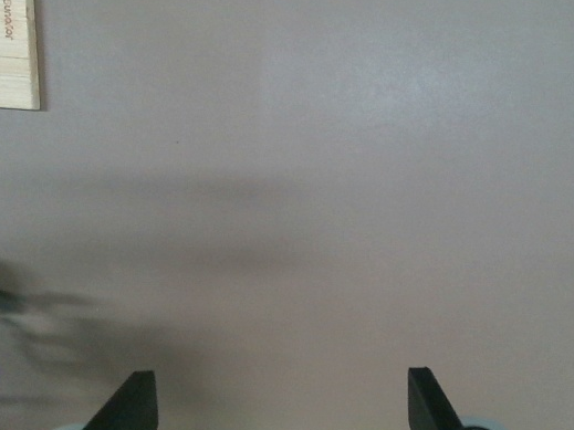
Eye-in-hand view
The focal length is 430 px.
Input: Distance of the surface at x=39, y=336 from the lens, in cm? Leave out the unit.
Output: 66.0
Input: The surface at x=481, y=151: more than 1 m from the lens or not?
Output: No.
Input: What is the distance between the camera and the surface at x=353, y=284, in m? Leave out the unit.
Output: 0.611
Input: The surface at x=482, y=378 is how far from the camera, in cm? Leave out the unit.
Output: 62.9
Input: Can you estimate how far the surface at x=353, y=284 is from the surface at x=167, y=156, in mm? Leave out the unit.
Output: 314
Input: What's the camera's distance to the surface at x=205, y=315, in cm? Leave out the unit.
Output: 63.6
